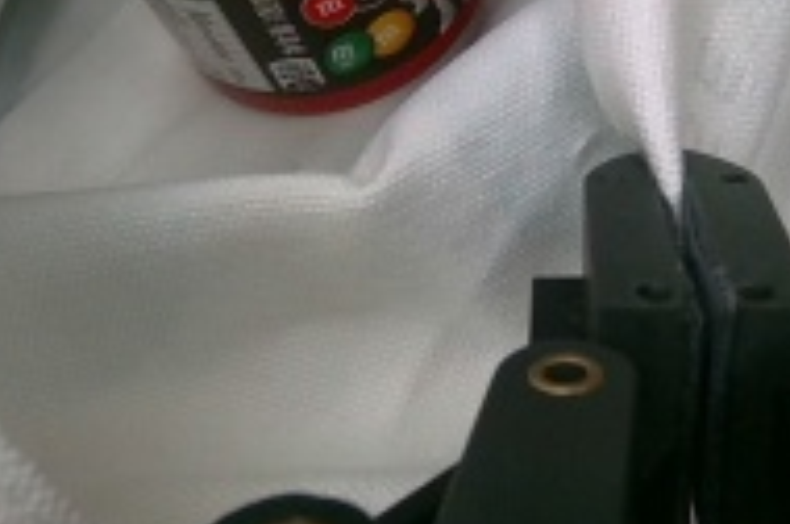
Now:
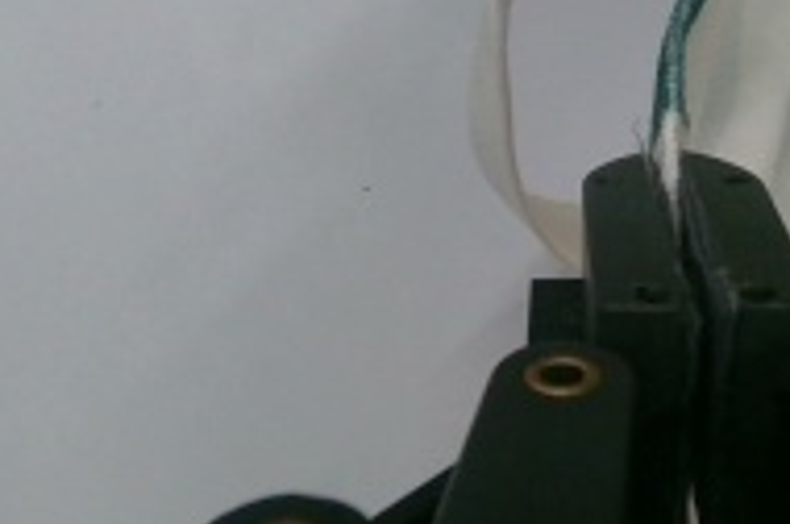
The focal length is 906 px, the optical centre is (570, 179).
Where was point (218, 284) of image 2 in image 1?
out of view
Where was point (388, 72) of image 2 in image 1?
out of view
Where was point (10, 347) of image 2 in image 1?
out of view
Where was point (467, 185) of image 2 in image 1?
out of view
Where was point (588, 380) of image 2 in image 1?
on the gripper
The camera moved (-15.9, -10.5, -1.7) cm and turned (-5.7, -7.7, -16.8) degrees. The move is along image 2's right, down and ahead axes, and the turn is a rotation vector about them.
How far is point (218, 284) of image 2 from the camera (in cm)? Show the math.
Match in image 1: out of view, so can't triangulate
Depth ≈ 23.3 cm
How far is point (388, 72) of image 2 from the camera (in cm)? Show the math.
Match in image 1: out of view, so can't triangulate
Depth ≈ 25.6 cm
